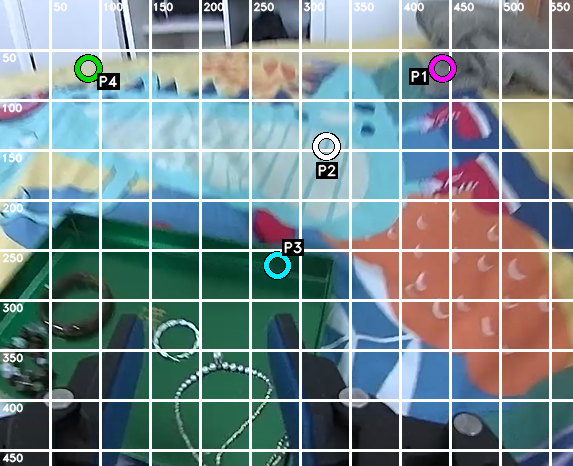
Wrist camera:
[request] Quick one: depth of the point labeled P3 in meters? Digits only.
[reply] 0.379
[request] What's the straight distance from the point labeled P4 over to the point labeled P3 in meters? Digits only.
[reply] 0.893
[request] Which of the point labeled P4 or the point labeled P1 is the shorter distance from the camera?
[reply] point labeled P1
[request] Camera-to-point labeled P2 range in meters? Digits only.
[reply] 0.562
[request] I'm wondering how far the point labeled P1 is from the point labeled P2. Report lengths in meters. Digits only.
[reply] 0.277
